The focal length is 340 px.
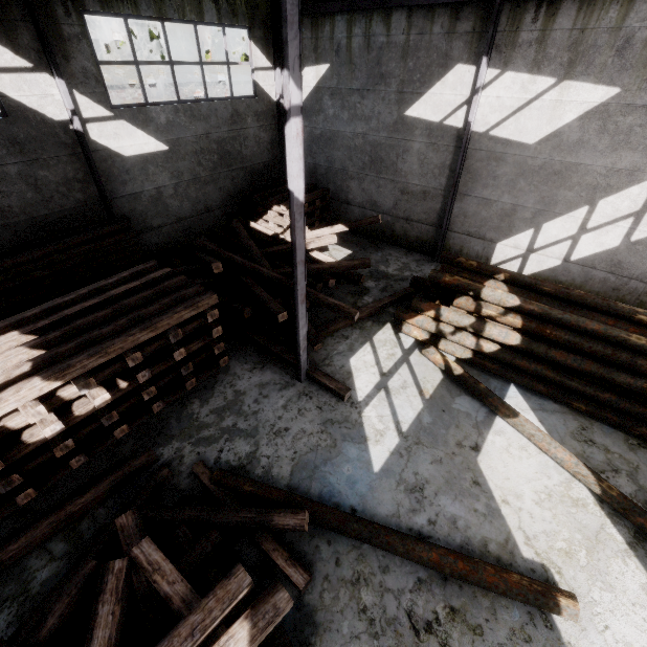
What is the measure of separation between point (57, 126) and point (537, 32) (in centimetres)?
1245

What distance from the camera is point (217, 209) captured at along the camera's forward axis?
13536 millimetres

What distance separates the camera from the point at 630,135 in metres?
8.16

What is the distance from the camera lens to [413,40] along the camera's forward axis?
9.97 meters

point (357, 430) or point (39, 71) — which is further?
point (39, 71)

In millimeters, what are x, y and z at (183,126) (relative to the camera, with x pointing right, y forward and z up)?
(-4704, 11240, 6637)

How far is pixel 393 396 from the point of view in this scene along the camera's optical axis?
754 centimetres

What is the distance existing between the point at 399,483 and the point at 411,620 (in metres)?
1.87

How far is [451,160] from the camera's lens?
10889mm

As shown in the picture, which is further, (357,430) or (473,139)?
(473,139)

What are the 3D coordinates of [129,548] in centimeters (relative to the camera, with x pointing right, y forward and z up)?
(-237, 409, -275)

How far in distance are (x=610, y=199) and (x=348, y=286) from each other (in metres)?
7.50

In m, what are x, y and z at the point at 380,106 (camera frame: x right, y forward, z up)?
(1.95, 11.45, 7.43)

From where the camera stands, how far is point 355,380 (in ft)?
25.9

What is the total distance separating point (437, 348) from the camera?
884 cm

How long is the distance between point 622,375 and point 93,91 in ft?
47.1

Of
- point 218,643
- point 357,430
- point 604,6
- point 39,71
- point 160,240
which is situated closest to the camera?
point 218,643

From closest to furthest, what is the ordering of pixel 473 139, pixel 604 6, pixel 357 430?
pixel 357 430
pixel 604 6
pixel 473 139

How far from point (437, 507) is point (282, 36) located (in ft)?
23.7

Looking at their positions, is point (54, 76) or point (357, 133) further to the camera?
point (357, 133)

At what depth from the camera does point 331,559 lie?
5.06 m

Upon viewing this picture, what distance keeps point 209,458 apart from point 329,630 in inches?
129

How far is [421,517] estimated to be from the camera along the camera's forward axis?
18.2 ft
